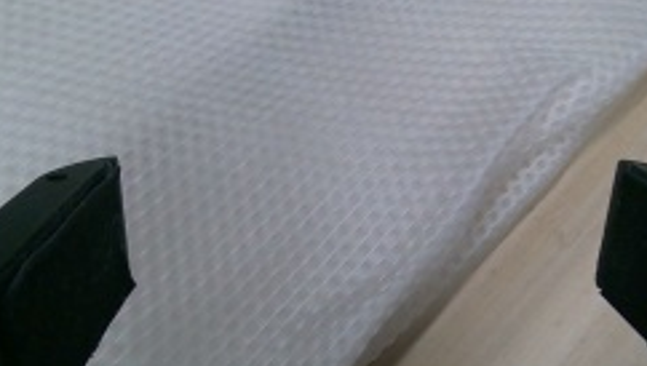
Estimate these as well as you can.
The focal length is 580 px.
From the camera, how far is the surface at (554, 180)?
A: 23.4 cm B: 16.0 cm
B
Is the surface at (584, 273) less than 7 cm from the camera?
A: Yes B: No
B
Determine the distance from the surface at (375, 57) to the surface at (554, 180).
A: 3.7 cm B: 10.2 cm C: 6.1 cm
C
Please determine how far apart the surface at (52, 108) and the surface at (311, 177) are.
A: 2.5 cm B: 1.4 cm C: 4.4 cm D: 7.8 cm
D
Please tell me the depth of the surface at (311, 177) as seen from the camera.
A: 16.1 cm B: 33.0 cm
A
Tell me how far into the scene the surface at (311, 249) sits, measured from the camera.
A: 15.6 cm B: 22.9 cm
A
